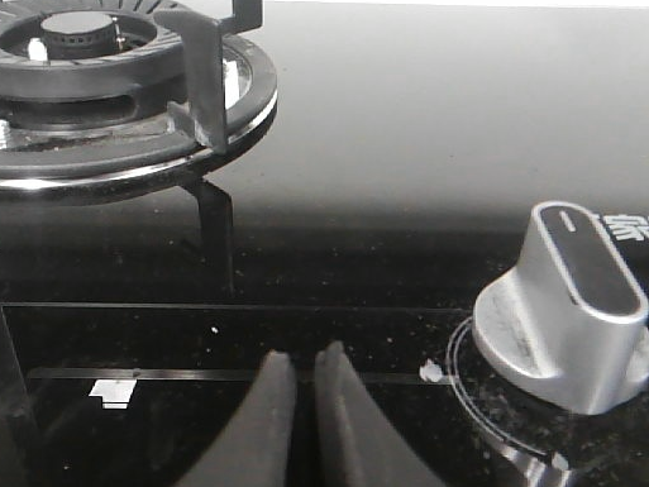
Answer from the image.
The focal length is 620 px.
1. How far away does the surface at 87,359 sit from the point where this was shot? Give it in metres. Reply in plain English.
The surface at 87,359 sits 0.179 m from the camera.
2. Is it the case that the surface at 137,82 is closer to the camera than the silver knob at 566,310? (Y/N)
N
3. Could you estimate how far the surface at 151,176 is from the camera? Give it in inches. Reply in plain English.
The estimated depth of the surface at 151,176 from the camera is 9.9 in.
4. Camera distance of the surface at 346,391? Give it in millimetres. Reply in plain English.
The z-distance from the camera to the surface at 346,391 is 91 mm.
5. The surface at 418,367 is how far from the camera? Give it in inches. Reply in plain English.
The estimated depth of the surface at 418,367 from the camera is 7.0 in.
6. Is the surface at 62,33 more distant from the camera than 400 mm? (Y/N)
N
